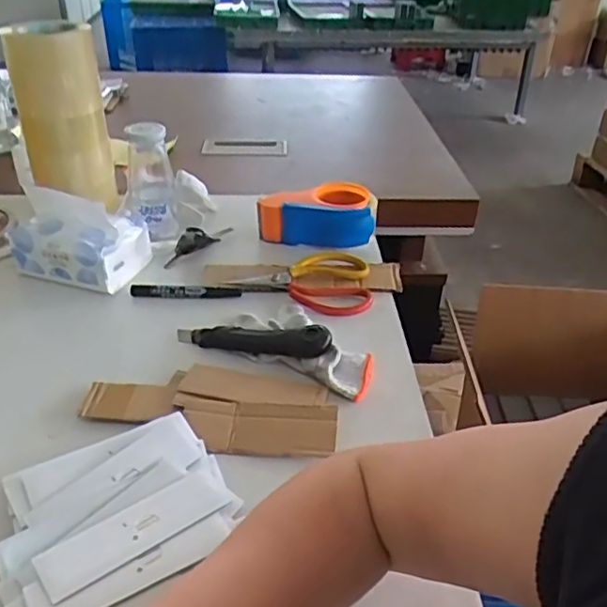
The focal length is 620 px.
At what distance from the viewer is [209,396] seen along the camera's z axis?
582mm

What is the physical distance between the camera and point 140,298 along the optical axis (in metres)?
0.727

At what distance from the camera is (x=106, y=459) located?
0.508 meters

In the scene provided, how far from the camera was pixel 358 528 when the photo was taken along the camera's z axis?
37.4 centimetres

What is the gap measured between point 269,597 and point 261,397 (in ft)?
0.887

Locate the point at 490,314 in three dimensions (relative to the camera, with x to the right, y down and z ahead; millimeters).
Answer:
(271, 16, 897)

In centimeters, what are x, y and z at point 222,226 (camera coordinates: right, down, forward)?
(-11.5, -10.8, 87.3)

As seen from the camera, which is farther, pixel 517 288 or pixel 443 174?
pixel 443 174

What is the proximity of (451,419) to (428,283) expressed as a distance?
238 mm

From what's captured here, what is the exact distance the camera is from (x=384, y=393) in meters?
0.601

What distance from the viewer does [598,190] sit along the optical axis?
254.9cm

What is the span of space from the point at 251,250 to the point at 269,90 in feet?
1.919

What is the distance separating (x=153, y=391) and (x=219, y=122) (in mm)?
851

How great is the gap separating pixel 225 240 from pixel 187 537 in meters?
0.476

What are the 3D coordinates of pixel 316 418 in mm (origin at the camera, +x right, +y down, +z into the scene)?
(11, 103, 555)

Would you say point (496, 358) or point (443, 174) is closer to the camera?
point (496, 358)

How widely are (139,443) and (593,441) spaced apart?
0.371 m

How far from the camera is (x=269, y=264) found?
2.617 feet

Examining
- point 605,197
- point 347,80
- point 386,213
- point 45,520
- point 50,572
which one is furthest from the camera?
point 605,197

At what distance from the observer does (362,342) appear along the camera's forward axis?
651 mm

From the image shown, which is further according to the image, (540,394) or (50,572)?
(540,394)

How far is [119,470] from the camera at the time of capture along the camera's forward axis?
19.67 inches

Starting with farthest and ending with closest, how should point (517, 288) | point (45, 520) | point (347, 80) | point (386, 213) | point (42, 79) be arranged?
1. point (347, 80)
2. point (386, 213)
3. point (517, 288)
4. point (42, 79)
5. point (45, 520)
